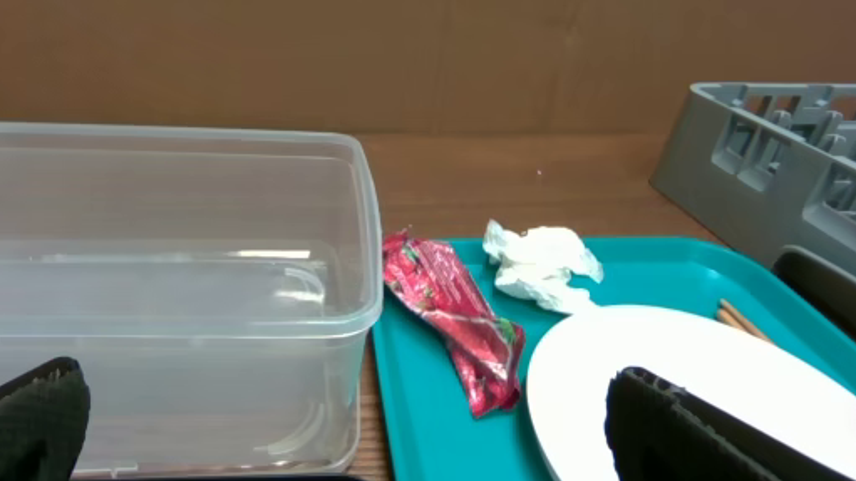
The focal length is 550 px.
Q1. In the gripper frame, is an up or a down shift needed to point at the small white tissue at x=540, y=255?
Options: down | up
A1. down

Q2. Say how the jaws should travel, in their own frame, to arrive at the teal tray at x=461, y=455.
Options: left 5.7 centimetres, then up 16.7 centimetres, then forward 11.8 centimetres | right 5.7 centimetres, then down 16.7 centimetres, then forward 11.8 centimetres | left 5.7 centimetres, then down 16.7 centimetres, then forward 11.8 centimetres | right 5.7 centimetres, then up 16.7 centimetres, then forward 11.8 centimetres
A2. right 5.7 centimetres, then down 16.7 centimetres, then forward 11.8 centimetres

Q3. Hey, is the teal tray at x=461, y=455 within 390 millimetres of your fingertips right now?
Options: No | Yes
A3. Yes

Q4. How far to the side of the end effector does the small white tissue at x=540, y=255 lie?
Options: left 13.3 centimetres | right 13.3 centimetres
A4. right 13.3 centimetres

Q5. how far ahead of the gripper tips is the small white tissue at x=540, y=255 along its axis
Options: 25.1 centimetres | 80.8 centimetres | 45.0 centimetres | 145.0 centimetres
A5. 25.1 centimetres

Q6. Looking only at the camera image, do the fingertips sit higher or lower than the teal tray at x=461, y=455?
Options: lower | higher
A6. higher

